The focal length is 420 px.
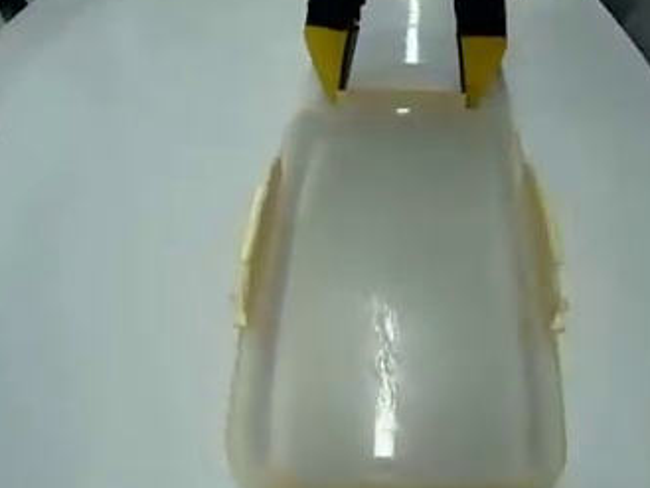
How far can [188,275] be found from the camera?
0.169 meters

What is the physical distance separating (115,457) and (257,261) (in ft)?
0.308

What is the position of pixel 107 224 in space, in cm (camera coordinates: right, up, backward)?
(-11.4, 1.5, -19.7)

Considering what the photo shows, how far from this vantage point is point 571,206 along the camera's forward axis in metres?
0.158

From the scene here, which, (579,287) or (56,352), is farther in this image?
(56,352)

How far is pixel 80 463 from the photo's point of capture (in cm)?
13.3

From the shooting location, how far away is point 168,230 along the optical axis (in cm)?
18.5

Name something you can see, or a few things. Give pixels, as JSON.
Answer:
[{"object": "clear container", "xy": [394, 319]}, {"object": "white table", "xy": [48, 299]}]

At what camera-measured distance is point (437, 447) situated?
0.107 meters

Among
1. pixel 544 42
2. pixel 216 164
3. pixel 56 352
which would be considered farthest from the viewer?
pixel 544 42

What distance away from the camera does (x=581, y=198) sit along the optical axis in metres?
0.160

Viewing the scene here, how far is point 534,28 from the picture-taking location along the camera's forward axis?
0.254 meters

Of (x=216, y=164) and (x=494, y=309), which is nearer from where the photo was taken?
(x=494, y=309)

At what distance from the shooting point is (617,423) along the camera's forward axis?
4.20 inches

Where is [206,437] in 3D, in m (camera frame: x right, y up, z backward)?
(-0.044, -0.064, -0.131)

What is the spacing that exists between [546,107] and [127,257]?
224mm

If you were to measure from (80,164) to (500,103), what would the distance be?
25.2 centimetres

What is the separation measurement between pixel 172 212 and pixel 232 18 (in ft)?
0.694
